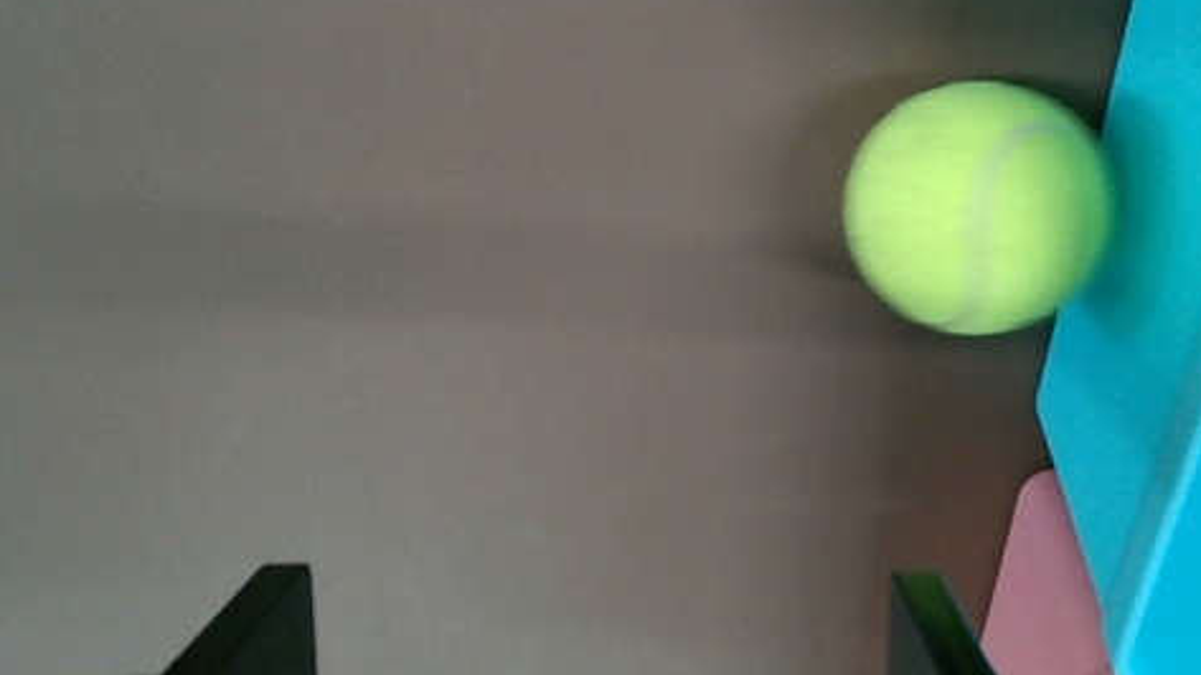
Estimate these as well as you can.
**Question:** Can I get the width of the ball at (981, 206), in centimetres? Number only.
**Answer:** 6.8

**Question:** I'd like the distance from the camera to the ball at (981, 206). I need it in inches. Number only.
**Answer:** 9.4

